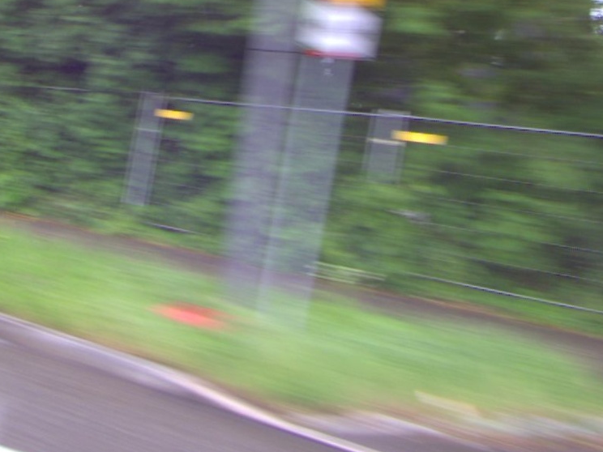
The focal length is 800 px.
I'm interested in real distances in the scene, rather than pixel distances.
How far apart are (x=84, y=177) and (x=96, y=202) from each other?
20.4 inches

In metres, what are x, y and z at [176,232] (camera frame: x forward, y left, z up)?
(11.61, 1.83, -0.11)

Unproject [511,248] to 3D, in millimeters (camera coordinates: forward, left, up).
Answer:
(9313, -2185, -202)

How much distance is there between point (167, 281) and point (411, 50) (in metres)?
7.93

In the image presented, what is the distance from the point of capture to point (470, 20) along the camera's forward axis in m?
11.5

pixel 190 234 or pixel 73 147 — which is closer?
pixel 190 234

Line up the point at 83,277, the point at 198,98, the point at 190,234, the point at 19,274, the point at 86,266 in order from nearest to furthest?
the point at 19,274
the point at 83,277
the point at 86,266
the point at 190,234
the point at 198,98

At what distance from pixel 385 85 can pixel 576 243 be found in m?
3.47

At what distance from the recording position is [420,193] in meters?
11.0

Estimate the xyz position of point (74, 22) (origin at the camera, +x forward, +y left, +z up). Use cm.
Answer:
(1118, 331, 287)

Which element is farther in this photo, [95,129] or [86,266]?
[95,129]

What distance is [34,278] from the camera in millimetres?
6557

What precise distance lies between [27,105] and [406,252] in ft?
20.9

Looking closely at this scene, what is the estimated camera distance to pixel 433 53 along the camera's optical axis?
13.6 m

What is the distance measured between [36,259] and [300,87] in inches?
215

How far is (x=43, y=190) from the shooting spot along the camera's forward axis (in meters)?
12.2

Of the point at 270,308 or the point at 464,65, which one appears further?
the point at 464,65

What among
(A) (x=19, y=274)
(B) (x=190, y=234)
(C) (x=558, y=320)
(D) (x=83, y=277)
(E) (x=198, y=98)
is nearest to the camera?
(A) (x=19, y=274)

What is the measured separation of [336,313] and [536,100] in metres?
6.19

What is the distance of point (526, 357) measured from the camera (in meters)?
6.47

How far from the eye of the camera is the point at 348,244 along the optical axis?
10671mm

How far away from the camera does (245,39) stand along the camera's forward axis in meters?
11.3

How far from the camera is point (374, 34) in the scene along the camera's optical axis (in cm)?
1342
